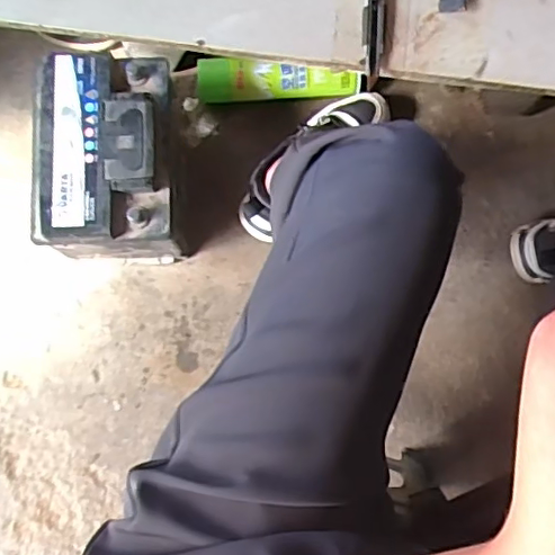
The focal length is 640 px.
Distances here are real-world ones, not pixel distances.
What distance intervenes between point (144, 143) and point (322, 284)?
0.408 metres

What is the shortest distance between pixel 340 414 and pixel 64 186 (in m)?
0.484

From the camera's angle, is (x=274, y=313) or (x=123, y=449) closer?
(x=274, y=313)

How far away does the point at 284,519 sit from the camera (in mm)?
430

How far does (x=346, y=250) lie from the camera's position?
0.458 metres

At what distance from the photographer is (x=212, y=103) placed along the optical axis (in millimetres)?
948

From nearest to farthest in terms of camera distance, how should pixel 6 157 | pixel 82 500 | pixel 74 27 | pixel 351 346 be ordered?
pixel 351 346 < pixel 74 27 < pixel 82 500 < pixel 6 157

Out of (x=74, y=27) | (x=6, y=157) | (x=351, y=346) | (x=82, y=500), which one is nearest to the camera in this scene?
(x=351, y=346)

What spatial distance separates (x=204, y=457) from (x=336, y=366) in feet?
0.382

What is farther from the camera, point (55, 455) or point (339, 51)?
point (55, 455)

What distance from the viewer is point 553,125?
99.0 cm

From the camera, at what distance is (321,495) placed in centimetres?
42.9

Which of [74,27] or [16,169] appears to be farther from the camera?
[16,169]

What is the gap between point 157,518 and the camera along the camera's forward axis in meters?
0.433

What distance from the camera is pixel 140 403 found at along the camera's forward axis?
0.909m

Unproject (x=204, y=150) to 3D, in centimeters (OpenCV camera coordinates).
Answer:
(-11.0, -19.1, 96.0)

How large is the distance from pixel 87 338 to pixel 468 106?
2.206 ft

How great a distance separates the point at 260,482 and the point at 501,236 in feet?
2.085

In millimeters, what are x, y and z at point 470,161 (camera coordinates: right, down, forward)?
(290, -175, 968)

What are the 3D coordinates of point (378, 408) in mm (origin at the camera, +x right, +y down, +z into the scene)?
(71, 92, 453)

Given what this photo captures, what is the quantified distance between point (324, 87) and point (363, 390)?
24.74 inches

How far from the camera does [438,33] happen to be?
525 millimetres

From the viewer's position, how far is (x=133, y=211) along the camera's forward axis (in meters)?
0.770
